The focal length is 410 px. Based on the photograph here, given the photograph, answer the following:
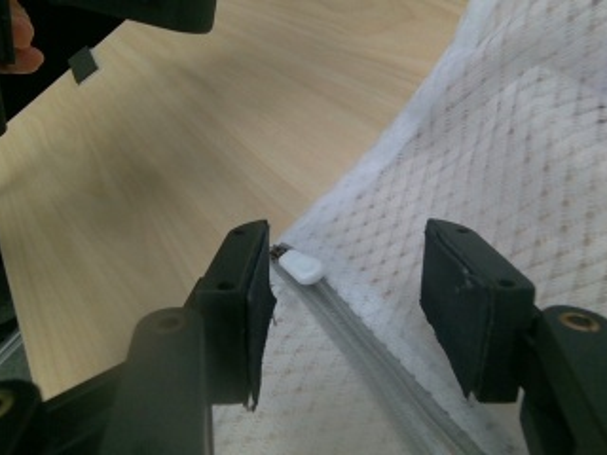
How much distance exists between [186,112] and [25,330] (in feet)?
0.484

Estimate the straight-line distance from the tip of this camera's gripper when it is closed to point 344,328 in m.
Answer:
0.044

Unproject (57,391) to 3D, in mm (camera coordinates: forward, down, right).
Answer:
(187, 74, -111)

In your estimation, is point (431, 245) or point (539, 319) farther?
point (431, 245)

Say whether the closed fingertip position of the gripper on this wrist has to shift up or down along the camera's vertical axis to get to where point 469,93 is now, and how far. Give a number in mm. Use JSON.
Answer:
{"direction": "up", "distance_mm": 56}

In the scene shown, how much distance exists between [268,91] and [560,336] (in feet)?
0.649

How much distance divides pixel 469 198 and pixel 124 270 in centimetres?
16.4

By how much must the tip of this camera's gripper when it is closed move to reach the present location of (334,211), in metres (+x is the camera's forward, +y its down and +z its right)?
(0.058, -0.013, 0.002)

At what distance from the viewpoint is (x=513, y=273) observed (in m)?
0.073

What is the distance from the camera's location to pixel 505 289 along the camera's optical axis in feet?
0.224

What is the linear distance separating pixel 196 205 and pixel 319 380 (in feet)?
0.357

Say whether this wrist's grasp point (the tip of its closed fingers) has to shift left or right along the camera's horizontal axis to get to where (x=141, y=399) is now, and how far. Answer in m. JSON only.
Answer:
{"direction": "left", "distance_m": 0.031}

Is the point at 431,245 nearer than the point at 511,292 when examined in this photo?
No

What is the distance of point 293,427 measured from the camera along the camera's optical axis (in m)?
0.137

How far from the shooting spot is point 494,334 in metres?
0.070

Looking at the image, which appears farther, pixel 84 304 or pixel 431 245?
pixel 84 304

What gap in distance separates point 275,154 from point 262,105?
3.9cm

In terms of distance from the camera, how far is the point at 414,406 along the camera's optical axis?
0.124 meters

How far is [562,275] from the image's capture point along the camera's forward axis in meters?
0.118

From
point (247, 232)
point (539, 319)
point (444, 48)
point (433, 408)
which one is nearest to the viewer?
point (539, 319)

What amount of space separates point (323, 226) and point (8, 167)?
0.271 m

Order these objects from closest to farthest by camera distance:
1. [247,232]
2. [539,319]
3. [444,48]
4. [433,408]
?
[539,319] → [247,232] → [433,408] → [444,48]

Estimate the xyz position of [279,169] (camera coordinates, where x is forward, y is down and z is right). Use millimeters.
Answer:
(195, -27, -11)

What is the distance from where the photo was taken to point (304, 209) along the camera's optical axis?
0.178m

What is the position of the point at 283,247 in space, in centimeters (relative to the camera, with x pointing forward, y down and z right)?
(16.8, 0.8, -0.8)

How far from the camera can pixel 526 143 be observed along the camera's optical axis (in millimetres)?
135

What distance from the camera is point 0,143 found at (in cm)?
33.5
